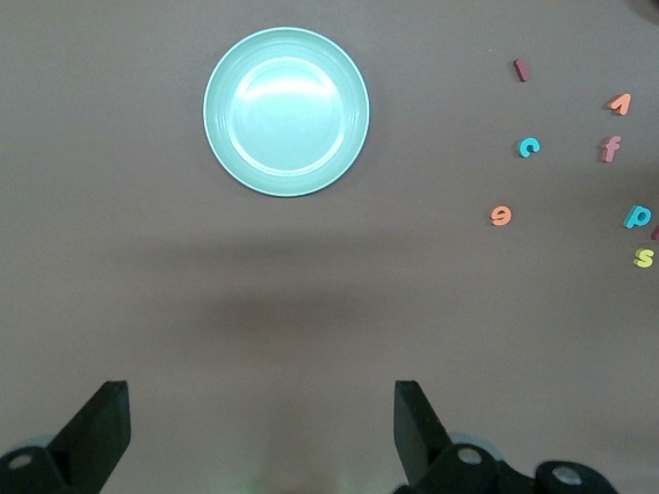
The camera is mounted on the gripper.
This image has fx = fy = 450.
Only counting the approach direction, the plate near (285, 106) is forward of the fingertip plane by 40 centimeters.
